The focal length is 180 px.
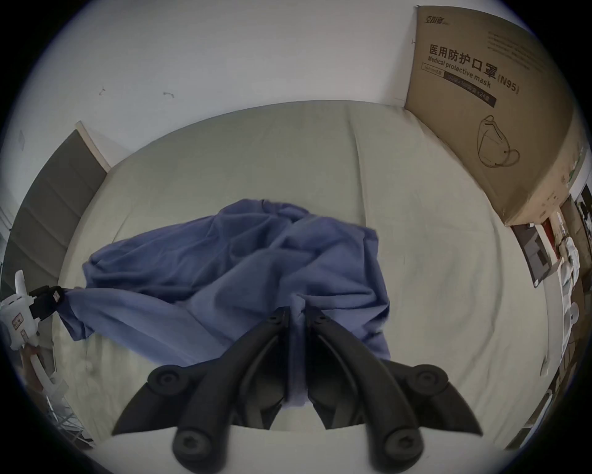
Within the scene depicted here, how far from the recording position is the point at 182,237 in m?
0.213

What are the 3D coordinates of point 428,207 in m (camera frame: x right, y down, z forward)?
(0.209, -0.047, 0.222)

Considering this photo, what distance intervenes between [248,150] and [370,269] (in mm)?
318

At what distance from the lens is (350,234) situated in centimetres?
17.7

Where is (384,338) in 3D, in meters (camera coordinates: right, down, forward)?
(0.088, 0.100, 0.141)

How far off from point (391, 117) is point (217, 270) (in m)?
0.612

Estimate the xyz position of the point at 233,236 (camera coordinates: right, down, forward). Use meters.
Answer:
(-0.074, -0.001, 0.200)

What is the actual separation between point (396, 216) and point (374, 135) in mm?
243

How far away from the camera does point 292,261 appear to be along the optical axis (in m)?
0.170

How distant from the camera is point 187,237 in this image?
213 mm

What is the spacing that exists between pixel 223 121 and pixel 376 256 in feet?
1.902

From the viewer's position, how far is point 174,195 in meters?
0.283

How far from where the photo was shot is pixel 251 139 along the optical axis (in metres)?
0.355

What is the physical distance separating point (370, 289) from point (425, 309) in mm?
78

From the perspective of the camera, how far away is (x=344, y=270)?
164 mm

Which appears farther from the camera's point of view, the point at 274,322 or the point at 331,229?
the point at 331,229

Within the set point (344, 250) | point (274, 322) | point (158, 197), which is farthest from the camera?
point (158, 197)

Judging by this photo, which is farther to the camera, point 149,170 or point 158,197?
point 149,170

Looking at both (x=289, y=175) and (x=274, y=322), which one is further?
(x=289, y=175)

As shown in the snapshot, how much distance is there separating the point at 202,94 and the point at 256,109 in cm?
22.6

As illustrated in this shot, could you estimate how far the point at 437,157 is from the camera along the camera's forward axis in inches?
11.69

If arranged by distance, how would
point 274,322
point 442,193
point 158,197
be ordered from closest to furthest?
1. point 274,322
2. point 442,193
3. point 158,197

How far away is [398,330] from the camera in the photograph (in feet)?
0.476
